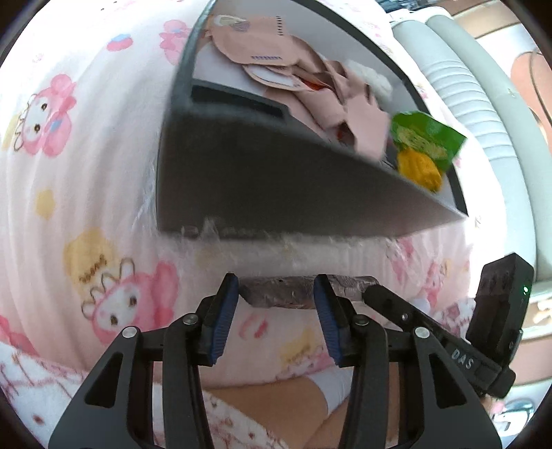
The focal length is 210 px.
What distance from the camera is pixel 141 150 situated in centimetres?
11.4

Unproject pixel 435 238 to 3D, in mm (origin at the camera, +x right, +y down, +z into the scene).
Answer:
(262, 18, 270)

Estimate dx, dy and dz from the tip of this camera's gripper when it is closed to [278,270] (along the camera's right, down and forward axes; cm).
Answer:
(0.3, -0.4, 2.0)

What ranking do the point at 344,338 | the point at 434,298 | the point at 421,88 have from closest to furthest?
the point at 344,338 < the point at 434,298 < the point at 421,88

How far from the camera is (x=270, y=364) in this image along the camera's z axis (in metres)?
0.140

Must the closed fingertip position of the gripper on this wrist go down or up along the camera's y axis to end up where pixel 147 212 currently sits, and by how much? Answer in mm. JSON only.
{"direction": "up", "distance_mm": 44}

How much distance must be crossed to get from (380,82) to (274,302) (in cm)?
32.8

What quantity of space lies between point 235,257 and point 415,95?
295 mm

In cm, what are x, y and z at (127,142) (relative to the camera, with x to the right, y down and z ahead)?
(-9.8, -5.7, 10.8)

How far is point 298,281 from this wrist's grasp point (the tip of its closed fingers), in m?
0.016

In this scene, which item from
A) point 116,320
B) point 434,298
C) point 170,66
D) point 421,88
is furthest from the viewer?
point 421,88

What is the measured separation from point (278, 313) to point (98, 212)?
140mm

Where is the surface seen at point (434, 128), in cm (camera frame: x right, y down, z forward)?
(17.3, -10.7, 16.1)

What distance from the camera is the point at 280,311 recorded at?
0.489 feet

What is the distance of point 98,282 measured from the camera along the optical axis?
95 mm

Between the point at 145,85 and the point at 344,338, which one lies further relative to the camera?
the point at 145,85

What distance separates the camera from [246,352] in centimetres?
13.2

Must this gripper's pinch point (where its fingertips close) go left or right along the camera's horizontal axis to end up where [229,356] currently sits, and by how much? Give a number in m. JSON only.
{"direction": "left", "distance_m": 0.031}

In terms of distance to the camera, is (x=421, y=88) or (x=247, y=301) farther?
(x=421, y=88)

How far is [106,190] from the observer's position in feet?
0.321

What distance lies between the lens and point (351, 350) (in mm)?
64

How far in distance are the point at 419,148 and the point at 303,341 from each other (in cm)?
22.2

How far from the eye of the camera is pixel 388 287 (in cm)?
21.2

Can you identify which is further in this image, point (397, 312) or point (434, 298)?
point (434, 298)

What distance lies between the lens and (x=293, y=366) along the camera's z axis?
0.149 m

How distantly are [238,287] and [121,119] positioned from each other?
13.9 cm
